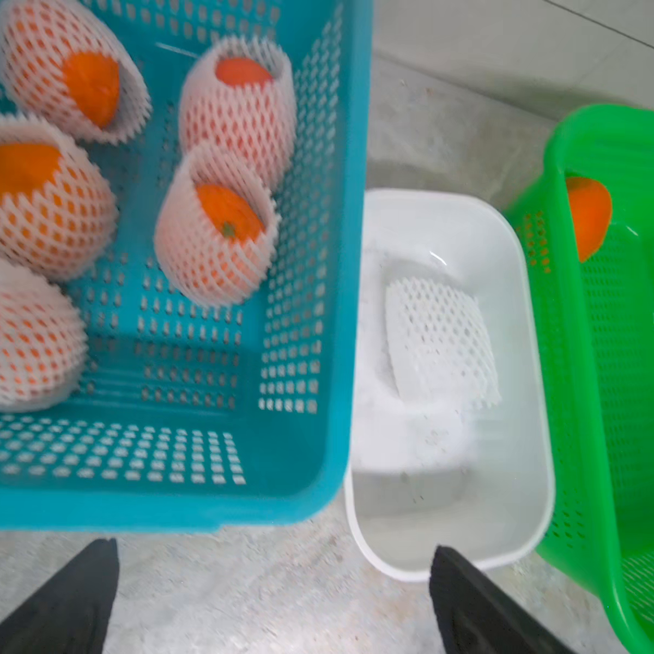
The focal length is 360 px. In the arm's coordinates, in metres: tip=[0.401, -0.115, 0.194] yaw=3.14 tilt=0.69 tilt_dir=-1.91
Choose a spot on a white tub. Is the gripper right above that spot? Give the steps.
White tub: at (393, 572)
Spot straight below the gripper: (236, 491)
Gap right in the image: about 0.105 m
Gap up in the image: about -0.059 m
Image right, in the arm's axes = (cos(yaw), sin(yaw)) = (cos(3.14), sin(3.14)) = (-1.000, 0.002)
Image up, in the arm's axes = (-sin(yaw), cos(yaw)) = (-0.002, -1.000)
Move = gap right * image right + gap up * image up = 0.105 * (-1.000, 0.002) + (-0.059) * (-0.002, -1.000) = (-0.105, 0.059) m
Target = tip + move = (0.401, -0.115) + (-0.105, 0.059) = (0.296, -0.056) m
Length of the move = sqrt((-0.105)^2 + 0.059^2) = 0.120 m
Lined up (within 0.02 m)? 0.120 >= 0.02, so no
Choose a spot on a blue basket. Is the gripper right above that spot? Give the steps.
Blue basket: at (308, 282)
Spot straight below the gripper: (236, 491)
Gap right in the image: about 0.046 m
Gap up in the image: about 0.105 m
Image right, in the arm's axes = (cos(yaw), sin(yaw)) = (cos(3.14), sin(3.14)) = (-1.000, 0.002)
Image up, in the arm's axes = (-sin(yaw), cos(yaw)) = (-0.002, -1.000)
Move = gap right * image right + gap up * image up = 0.046 * (-1.000, 0.002) + 0.105 * (-0.002, -1.000) = (-0.046, -0.105) m
Target = tip + move = (0.401, -0.115) + (-0.046, -0.105) = (0.355, -0.220) m
Length of the move = sqrt((-0.046)^2 + (-0.105)^2) = 0.115 m
Lined up (within 0.02 m)? 0.115 >= 0.02, so no
